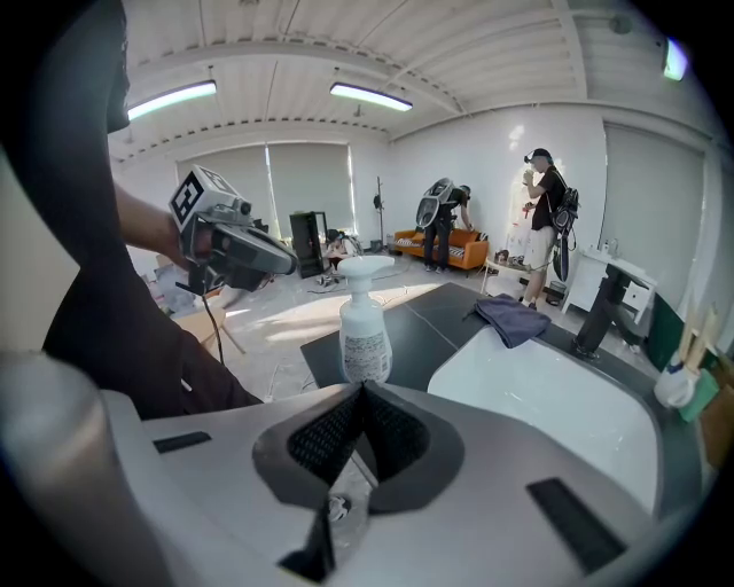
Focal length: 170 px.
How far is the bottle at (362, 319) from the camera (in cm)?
17.8
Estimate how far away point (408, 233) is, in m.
3.51
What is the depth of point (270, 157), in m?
2.48
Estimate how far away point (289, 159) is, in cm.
265.4
